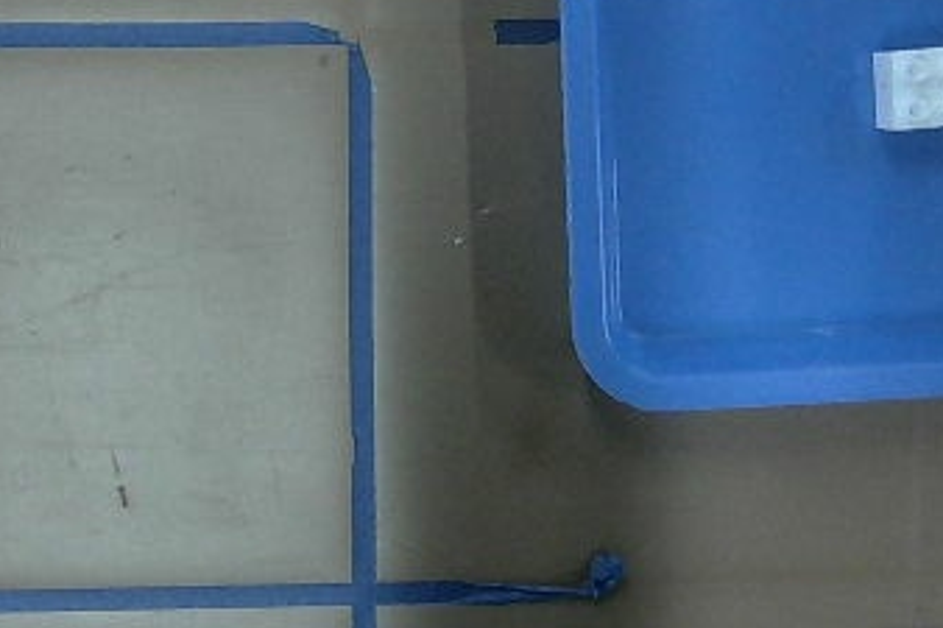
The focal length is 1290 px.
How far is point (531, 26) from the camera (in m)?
0.534
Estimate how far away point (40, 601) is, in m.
0.551
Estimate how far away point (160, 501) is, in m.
0.549
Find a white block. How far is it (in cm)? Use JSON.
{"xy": [919, 85], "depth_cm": 51.9}
